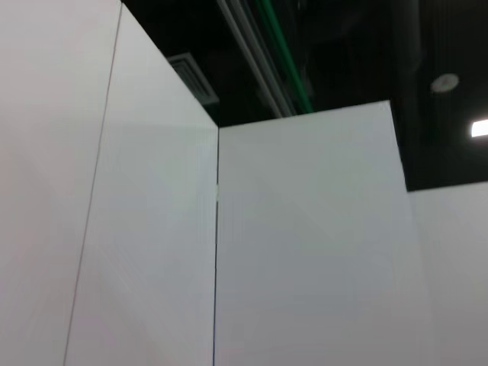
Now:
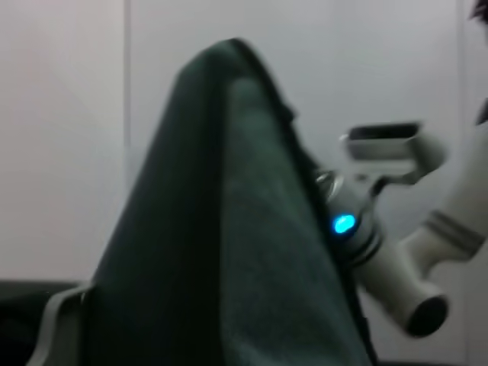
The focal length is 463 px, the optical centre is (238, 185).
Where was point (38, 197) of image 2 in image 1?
out of view
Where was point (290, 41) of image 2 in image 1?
[384, 316]
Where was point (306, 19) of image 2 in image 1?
[397, 292]
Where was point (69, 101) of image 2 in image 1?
out of view
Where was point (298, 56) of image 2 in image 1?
[395, 333]
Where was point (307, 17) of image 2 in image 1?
[399, 290]
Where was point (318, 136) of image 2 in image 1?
out of view
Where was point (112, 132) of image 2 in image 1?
out of view
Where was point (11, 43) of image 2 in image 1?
[115, 352]
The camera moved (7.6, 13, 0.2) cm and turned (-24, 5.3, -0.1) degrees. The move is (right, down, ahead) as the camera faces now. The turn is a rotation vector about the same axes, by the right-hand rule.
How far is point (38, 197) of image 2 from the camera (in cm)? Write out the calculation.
In image 1: out of view, so can't triangulate
Estimated depth ~ 61.3 cm
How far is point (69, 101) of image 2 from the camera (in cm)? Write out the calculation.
In image 1: out of view, so can't triangulate
Estimated depth ~ 68.9 cm
